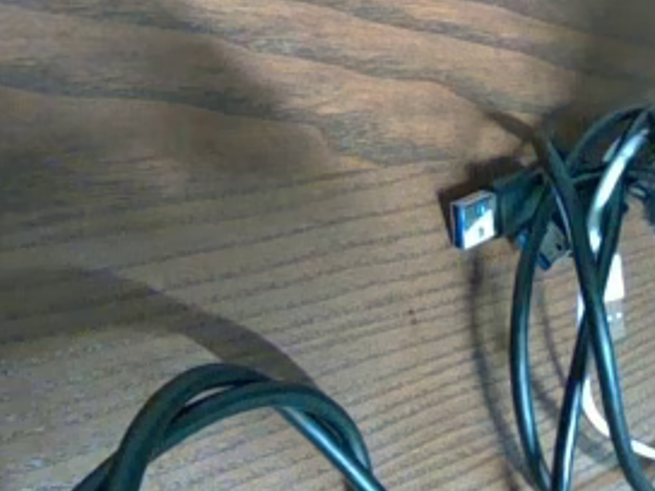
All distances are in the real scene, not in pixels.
**Question:** need distance the point at (61, 441) to the point at (632, 268)
Tell me briefly.
**Answer:** 0.177 meters or so.

**Question:** Compute the depth difference, the point at (521, 249) minus the point at (34, 323). Answer in a sentence.
**Answer:** The gap is 0.065 meters.

**Question:** Which is further off, the point at (632, 268) or the point at (309, 429)? Answer in a sentence.
**Answer:** My answer is the point at (632, 268).

